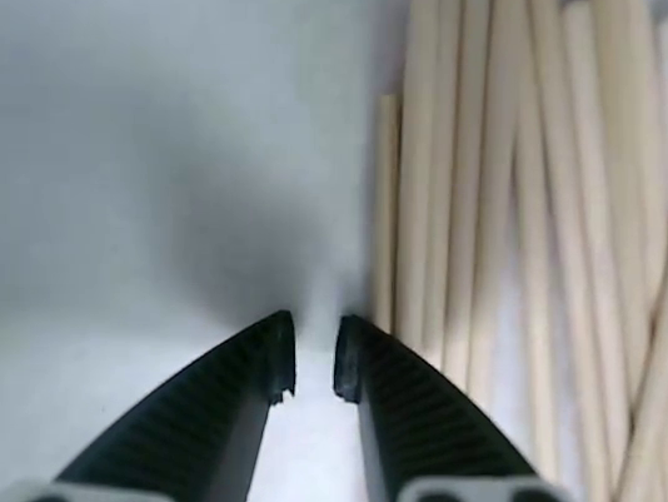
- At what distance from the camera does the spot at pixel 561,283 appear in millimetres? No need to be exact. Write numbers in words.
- one hundred twenty-four millimetres
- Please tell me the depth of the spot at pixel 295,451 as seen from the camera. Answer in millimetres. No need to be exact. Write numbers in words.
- one hundred thirty-four millimetres
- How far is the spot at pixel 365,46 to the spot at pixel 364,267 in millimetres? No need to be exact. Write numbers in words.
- forty-five millimetres
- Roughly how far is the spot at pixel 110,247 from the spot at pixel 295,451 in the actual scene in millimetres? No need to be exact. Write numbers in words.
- sixty-three millimetres
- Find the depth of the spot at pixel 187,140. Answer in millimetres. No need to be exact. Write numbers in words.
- one hundred ten millimetres
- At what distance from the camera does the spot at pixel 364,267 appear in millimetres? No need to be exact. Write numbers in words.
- one hundred twenty-two millimetres
